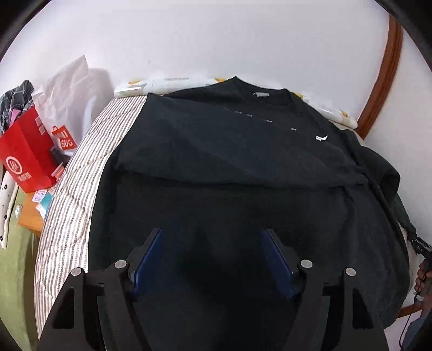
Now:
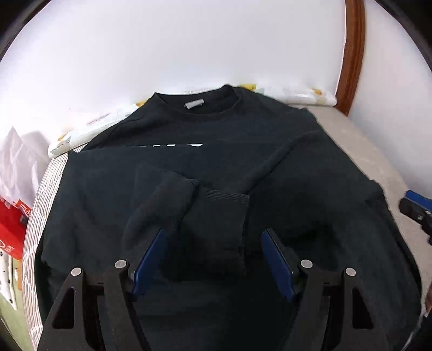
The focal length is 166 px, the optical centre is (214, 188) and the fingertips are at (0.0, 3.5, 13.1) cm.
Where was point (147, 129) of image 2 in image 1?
[225, 100]
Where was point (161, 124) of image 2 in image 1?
[235, 100]
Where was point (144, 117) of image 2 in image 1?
[225, 91]
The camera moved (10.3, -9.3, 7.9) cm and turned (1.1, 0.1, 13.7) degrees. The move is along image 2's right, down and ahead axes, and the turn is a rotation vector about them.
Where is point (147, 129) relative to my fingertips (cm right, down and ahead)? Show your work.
In image 1: (225, 100)
Lens distortion: too large to triangulate
Estimated depth ~ 27.4 cm
Right of the camera ~ -12.3 cm
Down from the camera ~ -10.8 cm
From the fingertips = (right, down, depth) - fingertips = (-12.3, -10.8, 27.4) - (0.0, 3.5, 13.1) = (-12.3, -14.3, 14.3) cm
Would closing now pinch that exact spot? no
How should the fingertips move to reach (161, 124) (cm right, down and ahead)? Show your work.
In image 1: (235, 100)
Lens distortion: too large to triangulate
Estimated depth ~ 28.0 cm
Right of the camera ~ -9.8 cm
Down from the camera ~ -11.7 cm
From the fingertips = (right, down, depth) - fingertips = (-9.8, -11.7, 28.0) - (0.0, 3.5, 13.1) = (-9.8, -15.2, 14.9) cm
Would closing now pinch that exact spot? no
